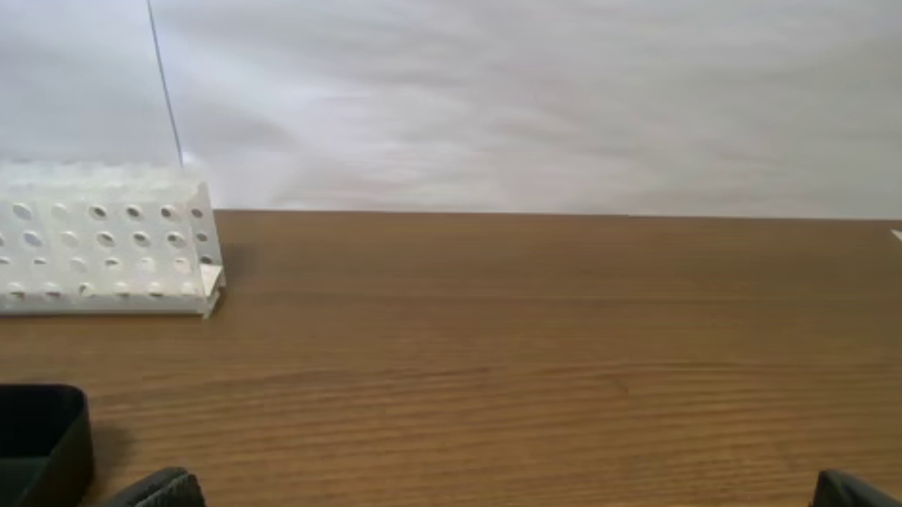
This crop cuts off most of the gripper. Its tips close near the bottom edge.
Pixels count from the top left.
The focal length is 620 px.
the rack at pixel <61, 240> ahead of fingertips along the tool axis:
28.0 centimetres
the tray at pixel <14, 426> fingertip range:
32.5 centimetres
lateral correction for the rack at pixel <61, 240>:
Left by 31.3 centimetres
